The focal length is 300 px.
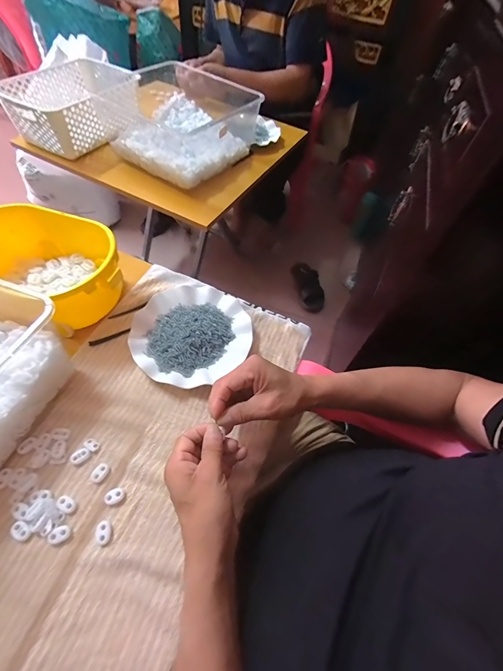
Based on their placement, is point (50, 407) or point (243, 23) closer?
point (50, 407)

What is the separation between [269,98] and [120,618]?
4.512 ft

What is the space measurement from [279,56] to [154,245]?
2.778 feet

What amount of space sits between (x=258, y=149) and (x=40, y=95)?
584 millimetres

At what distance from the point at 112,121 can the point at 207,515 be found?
3.018ft

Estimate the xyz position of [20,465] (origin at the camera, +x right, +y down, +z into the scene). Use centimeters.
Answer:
(-27.7, 15.6, 36.2)

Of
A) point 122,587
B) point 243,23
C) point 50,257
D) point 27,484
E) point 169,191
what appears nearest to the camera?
point 122,587

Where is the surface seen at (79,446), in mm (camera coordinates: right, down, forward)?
(-217, 140, 381)

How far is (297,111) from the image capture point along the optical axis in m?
1.097

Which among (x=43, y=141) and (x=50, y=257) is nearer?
(x=50, y=257)

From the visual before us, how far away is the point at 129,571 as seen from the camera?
0.320 meters

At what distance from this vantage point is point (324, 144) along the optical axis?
147.8 cm

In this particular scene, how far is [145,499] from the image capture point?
0.357 metres

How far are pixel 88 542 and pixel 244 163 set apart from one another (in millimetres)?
881

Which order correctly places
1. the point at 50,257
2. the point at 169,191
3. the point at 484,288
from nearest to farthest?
the point at 50,257 < the point at 484,288 < the point at 169,191

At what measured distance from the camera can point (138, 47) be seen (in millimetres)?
1332

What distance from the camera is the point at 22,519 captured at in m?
0.331

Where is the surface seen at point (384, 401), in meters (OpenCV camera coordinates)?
(0.172, 0.085, 0.389)

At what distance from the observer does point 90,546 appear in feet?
1.075

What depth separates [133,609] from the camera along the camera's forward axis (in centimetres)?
30.5

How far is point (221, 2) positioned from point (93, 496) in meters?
1.419

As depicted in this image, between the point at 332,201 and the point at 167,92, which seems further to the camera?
the point at 332,201

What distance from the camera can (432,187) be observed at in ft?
1.716
